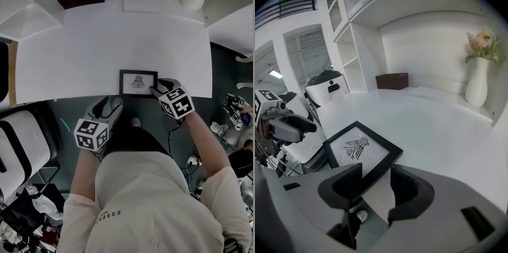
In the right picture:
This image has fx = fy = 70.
Check the photo: how much farther is the surface at x=396, y=73 than the surface at x=329, y=173?
=> 0.442 m
How far away from the viewer does the brown box at x=392, y=80 sit?
=> 0.434 m
How far from the camera would you say the surface at x=362, y=159 is?
=> 0.129 m
What's the camera's distance to the surface at x=424, y=75?
=> 0.389 m
Estimate the true distance between the brown box at x=392, y=80 and the surface at x=358, y=82.
=> 0.409 m
What margin of depth does the surface at x=358, y=82 have over the surface at x=348, y=128?
=> 0.486 m
From where this photo was taken, how far away is the surface at x=426, y=66?
=> 0.350 m
Say how far the surface at x=424, y=75 is from the surface at x=348, y=128.
=> 0.528 m
